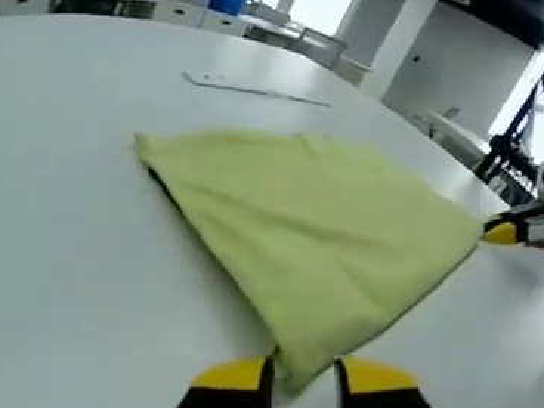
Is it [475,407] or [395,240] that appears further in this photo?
[395,240]

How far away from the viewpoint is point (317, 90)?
663 millimetres

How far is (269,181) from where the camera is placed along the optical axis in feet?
0.827

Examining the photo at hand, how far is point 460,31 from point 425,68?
0.965 metres

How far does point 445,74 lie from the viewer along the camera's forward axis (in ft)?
13.689

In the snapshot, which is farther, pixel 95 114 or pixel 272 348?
pixel 95 114

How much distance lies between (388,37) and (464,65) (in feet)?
4.675

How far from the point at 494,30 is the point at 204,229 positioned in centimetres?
561.3

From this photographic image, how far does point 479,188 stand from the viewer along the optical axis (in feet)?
2.129

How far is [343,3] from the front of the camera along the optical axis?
15.555ft

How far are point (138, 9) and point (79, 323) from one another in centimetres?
277.5

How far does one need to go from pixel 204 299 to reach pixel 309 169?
0.609 ft

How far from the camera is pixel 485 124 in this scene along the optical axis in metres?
3.864

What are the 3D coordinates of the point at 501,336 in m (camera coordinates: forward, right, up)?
(0.207, 0.208, -0.118)

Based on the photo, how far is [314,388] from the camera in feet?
0.411

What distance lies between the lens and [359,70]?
11.970 ft

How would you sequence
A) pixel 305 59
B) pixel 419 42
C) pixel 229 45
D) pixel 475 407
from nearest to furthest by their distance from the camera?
pixel 475 407
pixel 229 45
pixel 305 59
pixel 419 42

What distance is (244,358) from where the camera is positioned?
0.420 feet

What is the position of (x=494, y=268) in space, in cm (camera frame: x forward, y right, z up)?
(31.4, 27.9, -7.7)

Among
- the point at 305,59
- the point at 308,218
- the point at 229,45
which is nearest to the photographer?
the point at 308,218

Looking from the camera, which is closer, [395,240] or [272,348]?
[272,348]

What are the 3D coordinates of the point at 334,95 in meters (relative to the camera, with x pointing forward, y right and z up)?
(0.715, 0.148, 0.266)

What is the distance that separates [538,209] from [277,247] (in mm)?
394
